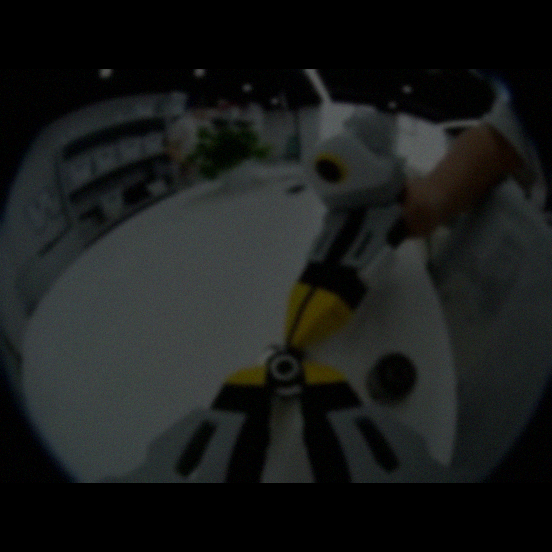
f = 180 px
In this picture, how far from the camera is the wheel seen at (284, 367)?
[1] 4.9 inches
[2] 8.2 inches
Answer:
1
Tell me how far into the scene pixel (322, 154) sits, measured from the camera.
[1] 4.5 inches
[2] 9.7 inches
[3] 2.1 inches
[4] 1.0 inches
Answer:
1
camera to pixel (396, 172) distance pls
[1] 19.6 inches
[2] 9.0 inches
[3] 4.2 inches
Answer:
3
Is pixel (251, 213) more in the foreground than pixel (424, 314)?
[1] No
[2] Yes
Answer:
1
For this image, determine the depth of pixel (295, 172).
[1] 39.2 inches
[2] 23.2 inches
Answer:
1
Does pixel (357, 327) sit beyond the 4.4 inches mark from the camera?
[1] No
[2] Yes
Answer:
2
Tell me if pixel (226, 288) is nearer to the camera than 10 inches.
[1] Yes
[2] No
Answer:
1
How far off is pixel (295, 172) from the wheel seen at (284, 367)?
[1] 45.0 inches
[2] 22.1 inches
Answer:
1
